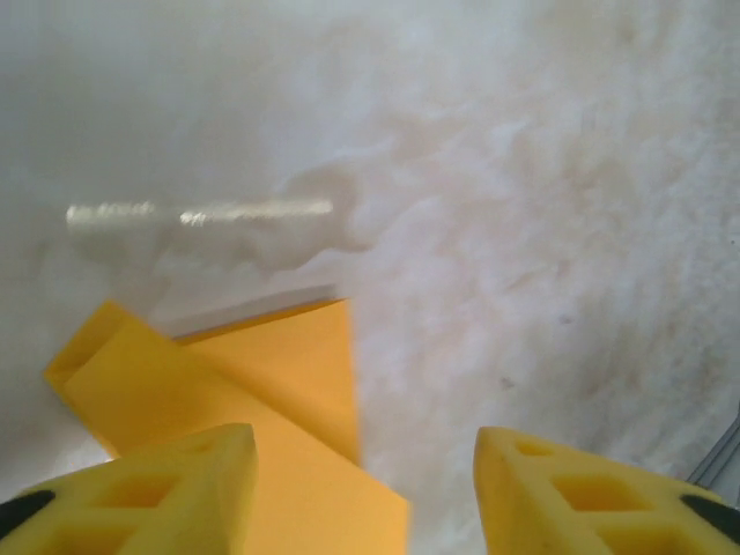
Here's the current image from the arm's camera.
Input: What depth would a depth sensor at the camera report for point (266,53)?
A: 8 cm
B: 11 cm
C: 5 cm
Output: B
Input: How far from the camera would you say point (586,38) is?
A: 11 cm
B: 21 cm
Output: B
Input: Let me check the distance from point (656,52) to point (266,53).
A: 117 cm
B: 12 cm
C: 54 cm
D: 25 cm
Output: D
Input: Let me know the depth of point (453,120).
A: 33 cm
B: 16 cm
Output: B
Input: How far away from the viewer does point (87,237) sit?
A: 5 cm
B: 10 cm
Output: B
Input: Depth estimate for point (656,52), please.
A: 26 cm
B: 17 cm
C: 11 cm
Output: A
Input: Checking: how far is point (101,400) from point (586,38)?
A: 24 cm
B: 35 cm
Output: A
